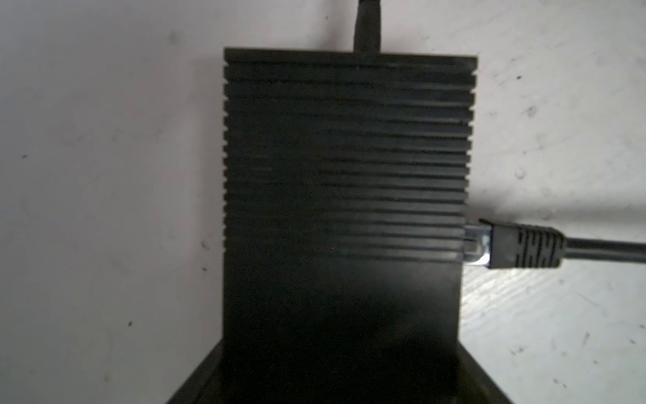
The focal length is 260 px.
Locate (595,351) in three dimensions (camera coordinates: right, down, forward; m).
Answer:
(0.100, 0.051, 0.095)

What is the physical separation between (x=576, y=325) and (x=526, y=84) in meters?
0.08

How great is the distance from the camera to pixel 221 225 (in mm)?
105

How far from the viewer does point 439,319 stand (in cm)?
7.1

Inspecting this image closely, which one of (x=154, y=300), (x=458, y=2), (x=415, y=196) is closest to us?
(x=415, y=196)

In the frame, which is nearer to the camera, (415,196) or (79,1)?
(415,196)

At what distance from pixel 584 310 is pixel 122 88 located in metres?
0.19

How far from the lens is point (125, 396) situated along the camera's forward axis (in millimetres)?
113

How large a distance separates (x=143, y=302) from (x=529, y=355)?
0.15 m

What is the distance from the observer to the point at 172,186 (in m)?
0.10

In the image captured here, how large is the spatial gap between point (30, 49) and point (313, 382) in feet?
0.51

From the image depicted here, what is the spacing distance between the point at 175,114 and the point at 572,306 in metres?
0.16

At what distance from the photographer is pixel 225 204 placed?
0.230 feet

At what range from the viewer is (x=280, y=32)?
0.10 m

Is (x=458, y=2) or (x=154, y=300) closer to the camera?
(x=458, y=2)

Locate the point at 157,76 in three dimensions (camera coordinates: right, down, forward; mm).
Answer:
(-64, -46, 102)

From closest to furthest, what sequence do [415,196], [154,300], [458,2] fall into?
1. [415,196]
2. [458,2]
3. [154,300]

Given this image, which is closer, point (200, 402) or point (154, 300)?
point (200, 402)

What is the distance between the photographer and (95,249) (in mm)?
110

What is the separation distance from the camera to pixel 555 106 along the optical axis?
0.291 ft

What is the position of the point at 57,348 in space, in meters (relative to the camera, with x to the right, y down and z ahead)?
(-0.106, 0.054, 0.114)

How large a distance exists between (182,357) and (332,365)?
7.0cm

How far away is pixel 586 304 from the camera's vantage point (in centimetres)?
9.4
